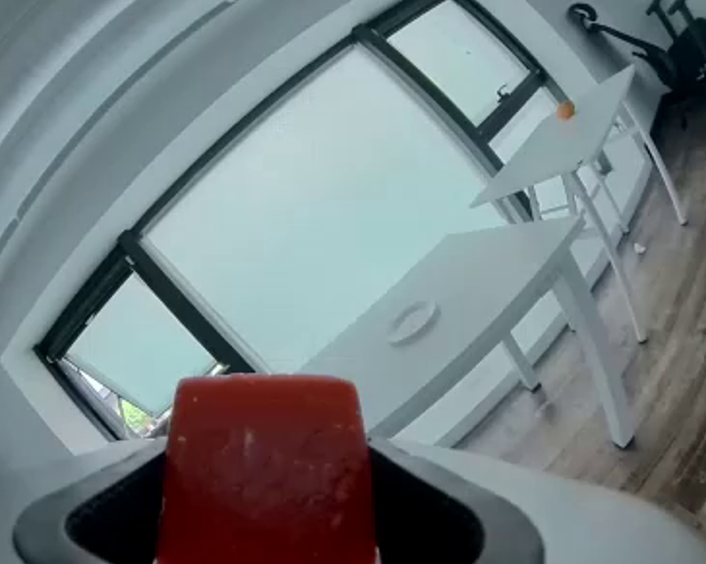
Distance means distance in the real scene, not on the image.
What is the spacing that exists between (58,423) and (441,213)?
1894 millimetres

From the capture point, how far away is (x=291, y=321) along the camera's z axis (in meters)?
1.040

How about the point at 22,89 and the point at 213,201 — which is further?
the point at 213,201

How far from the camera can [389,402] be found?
414mm

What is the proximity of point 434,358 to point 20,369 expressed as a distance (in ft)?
4.975

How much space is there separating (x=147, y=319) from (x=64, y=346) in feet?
1.537

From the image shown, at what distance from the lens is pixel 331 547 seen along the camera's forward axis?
2.72 inches

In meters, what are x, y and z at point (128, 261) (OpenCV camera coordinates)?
(-0.822, -0.083, 0.872)

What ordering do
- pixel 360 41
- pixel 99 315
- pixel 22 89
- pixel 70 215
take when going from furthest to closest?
pixel 360 41 > pixel 99 315 > pixel 70 215 > pixel 22 89

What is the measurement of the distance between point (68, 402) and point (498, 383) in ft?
6.038

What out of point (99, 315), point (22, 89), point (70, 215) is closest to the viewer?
point (22, 89)

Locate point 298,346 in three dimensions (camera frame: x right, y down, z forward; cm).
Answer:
(-19.5, 24.3, 106.1)

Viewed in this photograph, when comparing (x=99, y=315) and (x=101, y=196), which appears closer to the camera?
(x=101, y=196)

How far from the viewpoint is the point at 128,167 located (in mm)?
713

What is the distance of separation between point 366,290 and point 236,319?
0.498 metres

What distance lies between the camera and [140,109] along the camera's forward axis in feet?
2.299

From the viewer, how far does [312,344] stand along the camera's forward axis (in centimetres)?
108.0

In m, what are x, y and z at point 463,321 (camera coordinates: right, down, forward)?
(0.169, 0.059, 0.454)

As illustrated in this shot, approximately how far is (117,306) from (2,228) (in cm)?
53.0

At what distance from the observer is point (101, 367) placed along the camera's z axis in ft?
2.971

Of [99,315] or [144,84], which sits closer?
[144,84]

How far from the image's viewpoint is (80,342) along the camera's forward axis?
865 mm

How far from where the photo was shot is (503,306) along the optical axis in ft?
1.374
